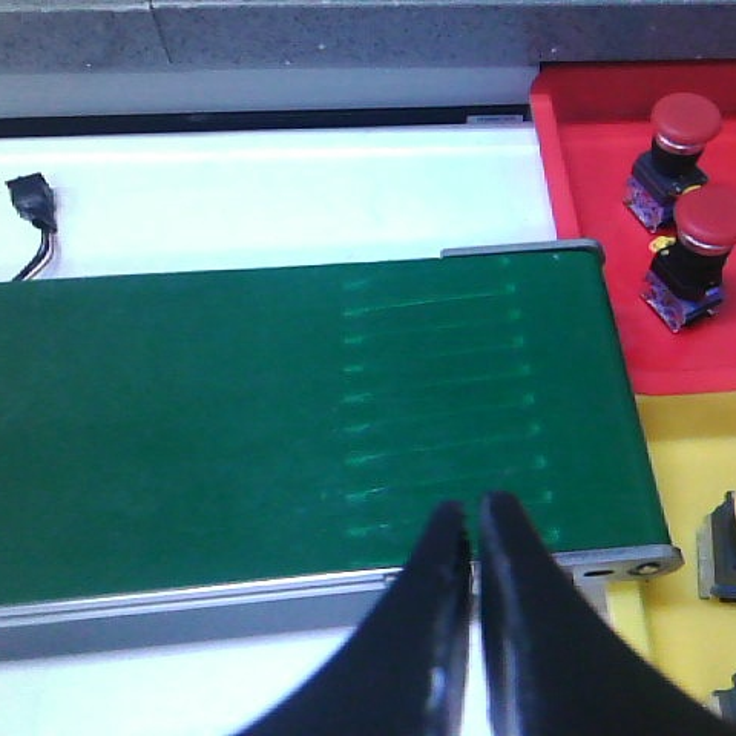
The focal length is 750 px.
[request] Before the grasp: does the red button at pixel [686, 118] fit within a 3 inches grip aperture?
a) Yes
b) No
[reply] a
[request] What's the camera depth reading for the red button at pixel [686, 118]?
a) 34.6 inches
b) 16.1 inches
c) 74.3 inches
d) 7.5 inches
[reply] b
